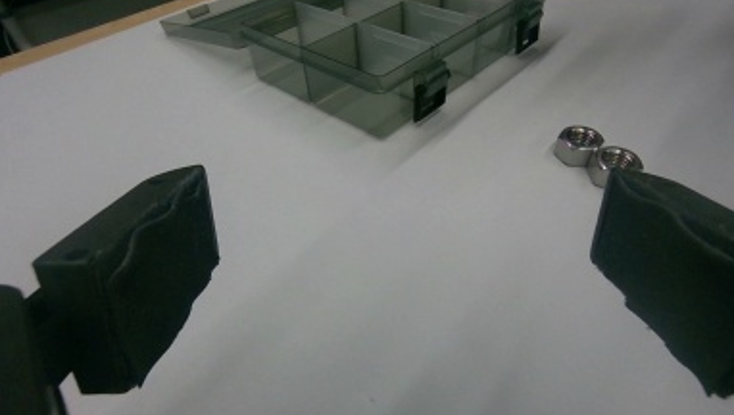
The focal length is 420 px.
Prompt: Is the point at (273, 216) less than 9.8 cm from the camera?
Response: nope

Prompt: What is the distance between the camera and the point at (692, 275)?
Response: ~6.5 cm

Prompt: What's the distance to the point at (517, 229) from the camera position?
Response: ~19.2 cm

